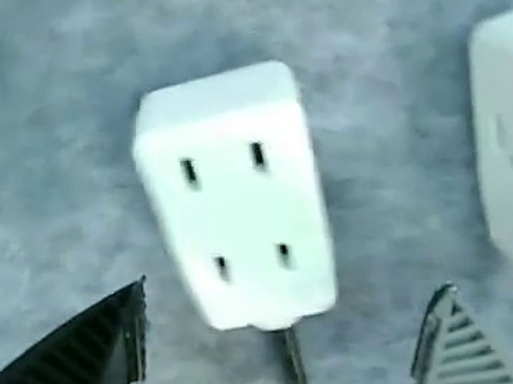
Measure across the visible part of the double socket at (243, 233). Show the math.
Physical size ~ 5.4 cm
Edge pixels: (204, 78), (267, 329)
Size in pixels = sqrt((267 - 204)**2 + (329 - 78)**2) = 259 px
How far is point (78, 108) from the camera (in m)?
0.122
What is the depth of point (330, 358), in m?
0.149
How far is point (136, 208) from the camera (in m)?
0.133
